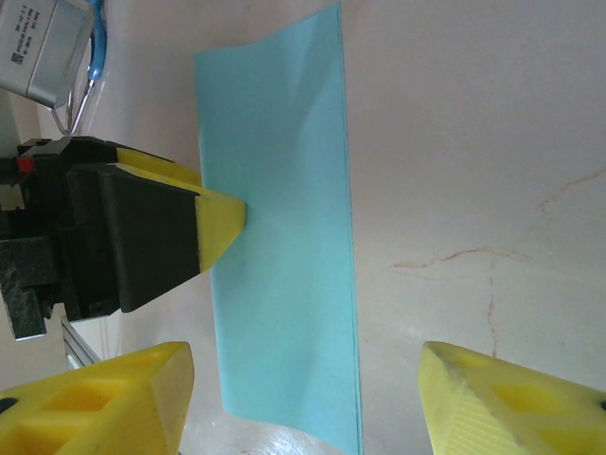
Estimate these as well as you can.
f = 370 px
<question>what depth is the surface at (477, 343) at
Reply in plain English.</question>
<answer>In camera coordinates, the surface at (477, 343) has a depth of 12.3 centimeters.</answer>
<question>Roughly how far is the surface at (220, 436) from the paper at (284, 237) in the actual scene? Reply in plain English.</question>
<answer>The distance of the surface at (220, 436) from the paper at (284, 237) is about 17.9 centimeters.</answer>
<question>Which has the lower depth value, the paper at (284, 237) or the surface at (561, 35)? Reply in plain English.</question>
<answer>Between the paper at (284, 237) and the surface at (561, 35), the one more in the foreground is the surface at (561, 35).</answer>
